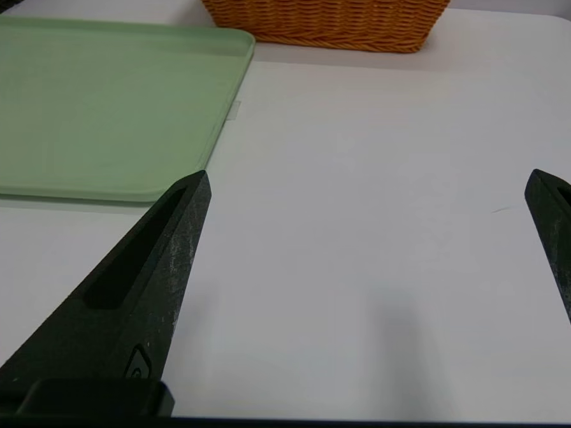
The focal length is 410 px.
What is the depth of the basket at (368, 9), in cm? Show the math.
Physical size ≈ 23.6 cm
Edge pixels: (208, 11), (442, 11)
Size in the image = 442 - 208 = 234 px
Depth = focal length · physical size / size in the image = 410 · 23.6 / 234 = 41.4 cm
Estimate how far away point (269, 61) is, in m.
0.412
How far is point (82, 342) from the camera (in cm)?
6.5
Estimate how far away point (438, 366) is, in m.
0.191
